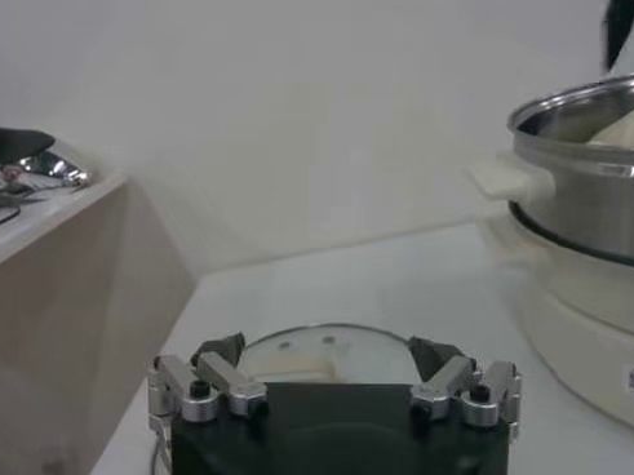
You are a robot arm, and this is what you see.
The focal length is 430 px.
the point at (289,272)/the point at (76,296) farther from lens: the point at (76,296)
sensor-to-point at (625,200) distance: 25.1 cm
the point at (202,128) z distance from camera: 66.0 cm
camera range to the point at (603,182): 25.8 cm
